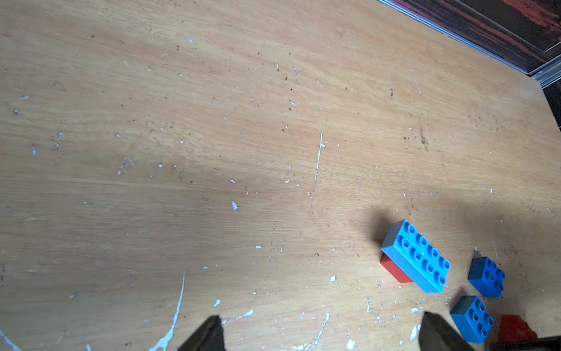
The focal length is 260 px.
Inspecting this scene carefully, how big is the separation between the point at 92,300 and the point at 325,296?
16.7 cm

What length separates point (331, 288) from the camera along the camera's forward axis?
0.230m

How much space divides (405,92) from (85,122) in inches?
14.79

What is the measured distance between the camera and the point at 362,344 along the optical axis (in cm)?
22.1

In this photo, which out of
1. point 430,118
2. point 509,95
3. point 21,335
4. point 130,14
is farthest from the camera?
point 509,95

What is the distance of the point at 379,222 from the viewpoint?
0.888ft

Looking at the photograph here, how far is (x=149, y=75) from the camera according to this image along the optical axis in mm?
248

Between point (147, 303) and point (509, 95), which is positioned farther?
point (509, 95)

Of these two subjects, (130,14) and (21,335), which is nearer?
(21,335)

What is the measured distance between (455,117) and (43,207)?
1.654ft

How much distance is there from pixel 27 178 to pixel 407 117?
1.273 feet

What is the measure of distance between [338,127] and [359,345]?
210 millimetres

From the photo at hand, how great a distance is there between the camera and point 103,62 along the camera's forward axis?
0.239 metres

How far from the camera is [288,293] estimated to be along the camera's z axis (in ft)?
0.714

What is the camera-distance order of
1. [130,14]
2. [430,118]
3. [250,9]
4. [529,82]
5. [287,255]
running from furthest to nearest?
[529,82]
[430,118]
[250,9]
[130,14]
[287,255]

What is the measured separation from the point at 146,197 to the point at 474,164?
17.22 inches

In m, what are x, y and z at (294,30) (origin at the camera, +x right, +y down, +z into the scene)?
(0.020, -0.173, 0.334)

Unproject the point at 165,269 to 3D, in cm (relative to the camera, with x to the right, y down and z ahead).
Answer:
(-8.0, 6.3, 19.8)

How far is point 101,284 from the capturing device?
185 millimetres

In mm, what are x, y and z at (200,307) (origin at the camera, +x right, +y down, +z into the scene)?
(-57, 90, 196)

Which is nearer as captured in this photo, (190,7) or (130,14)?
(130,14)

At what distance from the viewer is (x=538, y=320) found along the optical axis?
0.983 ft

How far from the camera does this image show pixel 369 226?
10.45 inches
